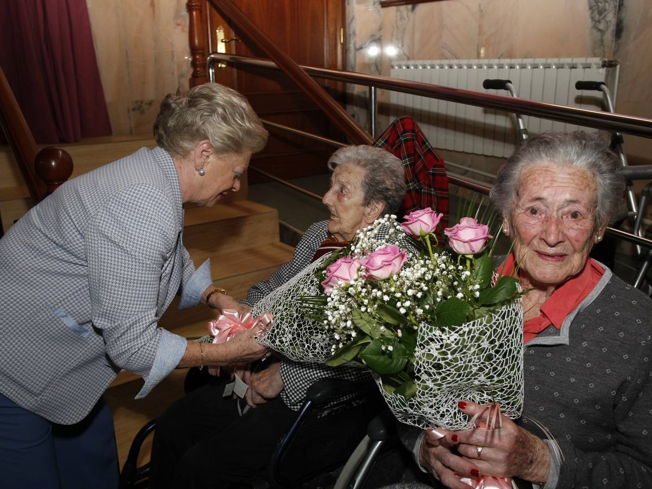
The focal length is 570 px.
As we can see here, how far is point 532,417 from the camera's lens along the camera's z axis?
128 centimetres

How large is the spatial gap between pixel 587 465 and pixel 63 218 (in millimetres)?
1312

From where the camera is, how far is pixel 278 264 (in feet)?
10.6

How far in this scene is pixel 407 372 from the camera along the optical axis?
0.97 metres

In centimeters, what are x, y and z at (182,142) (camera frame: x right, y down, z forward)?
(-38, -27, 151)

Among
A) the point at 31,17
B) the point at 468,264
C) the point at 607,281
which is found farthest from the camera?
the point at 31,17

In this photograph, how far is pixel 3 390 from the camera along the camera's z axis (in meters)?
1.48

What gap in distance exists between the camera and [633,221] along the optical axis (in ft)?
13.2

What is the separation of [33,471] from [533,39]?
4.37 metres

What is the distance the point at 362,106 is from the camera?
19.8ft

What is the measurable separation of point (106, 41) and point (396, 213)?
3.45 m

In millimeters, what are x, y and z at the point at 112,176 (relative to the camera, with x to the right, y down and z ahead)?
(-522, -167, 1409)

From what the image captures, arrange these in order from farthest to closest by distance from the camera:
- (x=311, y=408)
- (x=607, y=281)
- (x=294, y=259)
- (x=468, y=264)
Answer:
(x=294, y=259) → (x=311, y=408) → (x=607, y=281) → (x=468, y=264)

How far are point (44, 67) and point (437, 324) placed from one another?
4202mm

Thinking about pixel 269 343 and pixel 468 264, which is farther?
pixel 269 343

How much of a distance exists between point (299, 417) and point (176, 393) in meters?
1.27

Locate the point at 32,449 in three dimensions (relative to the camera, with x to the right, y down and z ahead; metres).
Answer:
(-0.80, 0.56, 1.58)

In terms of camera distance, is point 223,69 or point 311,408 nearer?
point 311,408

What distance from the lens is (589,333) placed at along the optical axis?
1265 millimetres

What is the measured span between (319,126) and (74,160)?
10.1 feet

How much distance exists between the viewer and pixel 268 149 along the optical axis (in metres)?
5.87

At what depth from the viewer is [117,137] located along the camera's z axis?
4376 mm

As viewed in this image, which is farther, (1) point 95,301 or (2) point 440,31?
(2) point 440,31
